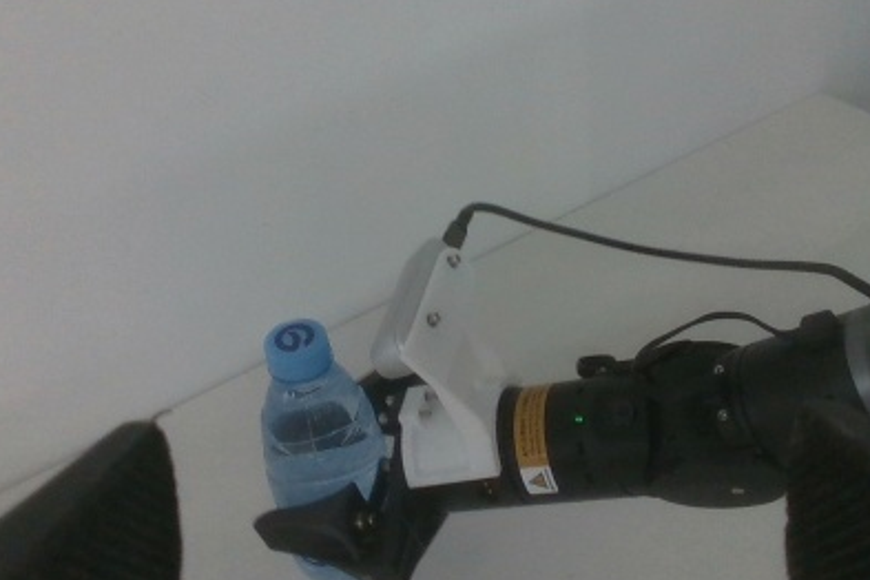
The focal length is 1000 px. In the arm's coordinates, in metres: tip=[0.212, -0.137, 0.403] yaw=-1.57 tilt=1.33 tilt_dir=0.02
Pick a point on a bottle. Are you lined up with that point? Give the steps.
Bottle: pixel (322, 428)
Going straight down, the gripper lands: below the picture
Error right in the picture ~ -0.091 m
Error up in the picture ~ 0.259 m
Picture right, in the arm's axes = (cos(yaw), sin(yaw)) = (cos(-1.57), sin(-1.57)) = (0.001, -1.000)
Picture up, in the arm's axes = (-sin(yaw), cos(yaw)) = (1.000, 0.001)
Move = error right * picture right + error up * picture up = -0.091 * (0.001, -1.000) + 0.259 * (1.000, 0.001) = (0.259, 0.091) m
Target = tip + move = (0.212, -0.137) + (0.259, 0.091) = (0.471, -0.046) m
Length of the move = sqrt(0.259**2 + 0.091**2) = 0.275 m
Lined up (within 0.02 m)? 0.275 >= 0.02, so no
